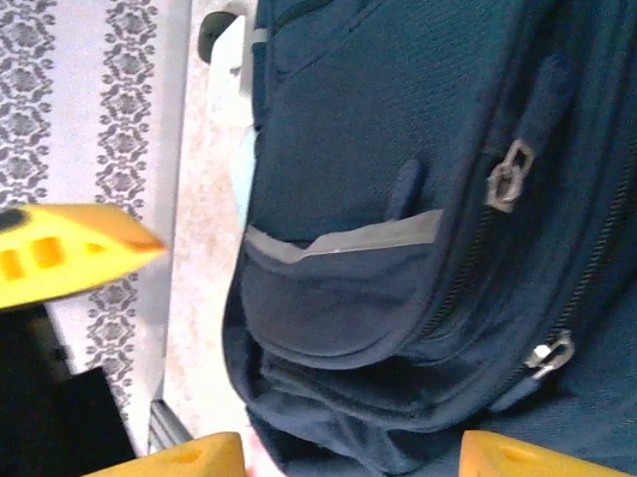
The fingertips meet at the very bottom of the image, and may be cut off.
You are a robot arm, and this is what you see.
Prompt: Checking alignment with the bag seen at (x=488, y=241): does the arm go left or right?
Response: Right.

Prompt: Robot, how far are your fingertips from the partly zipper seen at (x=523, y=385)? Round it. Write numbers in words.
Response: Seven centimetres.

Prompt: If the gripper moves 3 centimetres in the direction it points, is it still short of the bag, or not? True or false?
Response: True.

